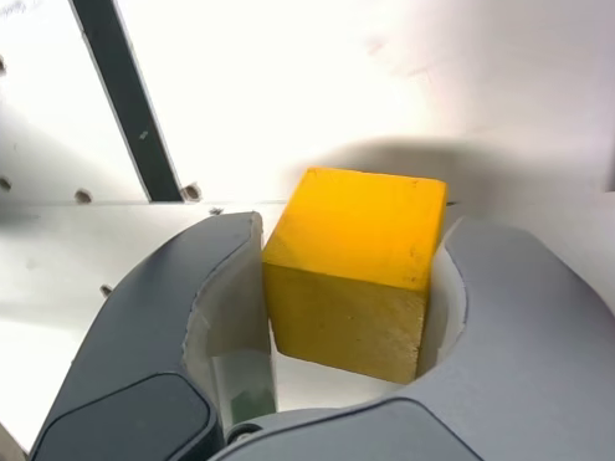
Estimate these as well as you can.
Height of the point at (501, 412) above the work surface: 13.1 cm
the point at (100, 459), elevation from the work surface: 14.9 cm
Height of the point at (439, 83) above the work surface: 0.0 cm
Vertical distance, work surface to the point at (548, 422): 13.1 cm
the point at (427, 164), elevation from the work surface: 0.0 cm
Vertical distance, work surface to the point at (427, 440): 13.8 cm
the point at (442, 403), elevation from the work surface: 13.1 cm
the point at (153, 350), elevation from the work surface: 12.9 cm
